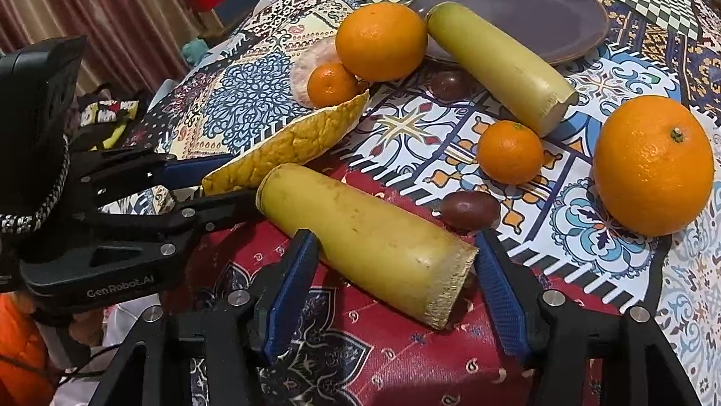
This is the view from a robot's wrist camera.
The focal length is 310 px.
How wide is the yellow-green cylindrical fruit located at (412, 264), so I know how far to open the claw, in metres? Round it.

0.03 metres, roughly.

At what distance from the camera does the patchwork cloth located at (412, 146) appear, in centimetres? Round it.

It's roughly 18 centimetres from the lens.

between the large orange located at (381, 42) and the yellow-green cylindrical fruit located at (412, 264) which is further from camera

The farther one is the large orange.

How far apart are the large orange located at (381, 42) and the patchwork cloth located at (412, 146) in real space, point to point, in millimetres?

68 millimetres or so.

